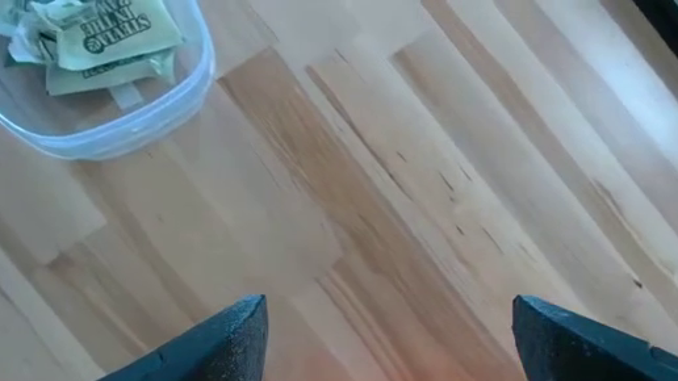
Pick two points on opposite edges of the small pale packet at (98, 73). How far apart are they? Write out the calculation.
Real size ~ 6.2 cm
Edges: (47, 80), (173, 65)
Size in the image = sqrt((173 - 47)**2 + (80 - 65)**2) = 127 px
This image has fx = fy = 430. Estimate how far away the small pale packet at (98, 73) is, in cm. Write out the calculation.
Depth = focal length * real size / size in the image = 430 * 6.2 / 127 = 21.0 cm
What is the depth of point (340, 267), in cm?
23.6
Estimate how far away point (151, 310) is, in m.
0.212
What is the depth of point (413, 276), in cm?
24.5
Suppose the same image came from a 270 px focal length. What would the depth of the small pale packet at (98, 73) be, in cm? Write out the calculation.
Depth = focal length * real size / size in the image = 270 * 6.2 / 127 = 13.2 cm
